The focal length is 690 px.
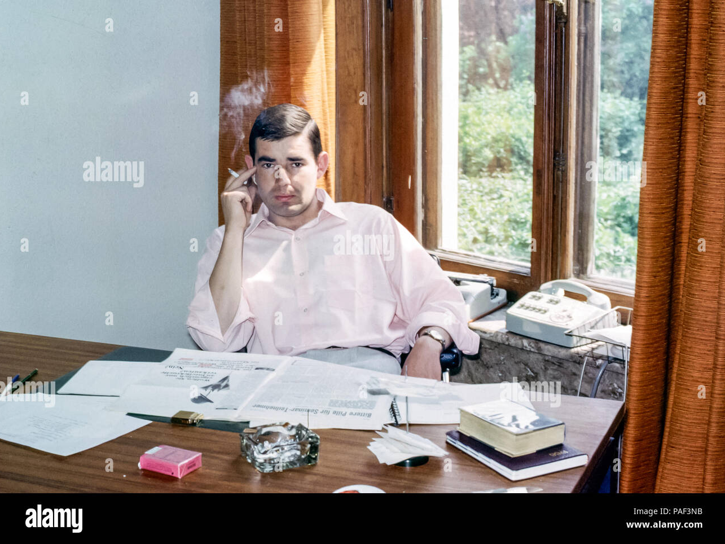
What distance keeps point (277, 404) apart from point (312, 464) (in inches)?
8.4

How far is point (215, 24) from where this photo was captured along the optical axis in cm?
279

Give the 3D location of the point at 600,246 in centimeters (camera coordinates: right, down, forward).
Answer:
(75, -8, 217)

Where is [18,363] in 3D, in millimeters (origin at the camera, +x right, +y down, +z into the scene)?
(-822, 219, 1650)

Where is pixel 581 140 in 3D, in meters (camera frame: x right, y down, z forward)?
(0.68, -0.41, 2.13)

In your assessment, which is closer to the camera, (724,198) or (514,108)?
(724,198)

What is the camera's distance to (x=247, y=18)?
2.54 metres

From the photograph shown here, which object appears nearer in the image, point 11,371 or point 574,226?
point 11,371

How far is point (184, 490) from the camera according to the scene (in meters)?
1.07

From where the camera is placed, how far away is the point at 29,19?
270 cm

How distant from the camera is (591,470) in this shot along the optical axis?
44.5 inches

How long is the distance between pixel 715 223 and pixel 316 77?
1.47 meters

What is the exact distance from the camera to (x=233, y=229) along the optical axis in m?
2.00

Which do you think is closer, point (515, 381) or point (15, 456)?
point (15, 456)

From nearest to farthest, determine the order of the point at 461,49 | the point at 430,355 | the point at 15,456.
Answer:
the point at 15,456
the point at 430,355
the point at 461,49

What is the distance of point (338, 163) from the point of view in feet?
8.75

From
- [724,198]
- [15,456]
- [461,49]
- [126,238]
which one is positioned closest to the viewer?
[15,456]

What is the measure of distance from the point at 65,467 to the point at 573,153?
1.67 metres

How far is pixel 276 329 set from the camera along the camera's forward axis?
201 cm

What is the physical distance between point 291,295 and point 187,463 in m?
0.93

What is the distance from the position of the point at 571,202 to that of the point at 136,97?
180cm

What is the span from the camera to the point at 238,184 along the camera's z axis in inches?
83.2

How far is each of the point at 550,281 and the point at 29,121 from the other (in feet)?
6.95
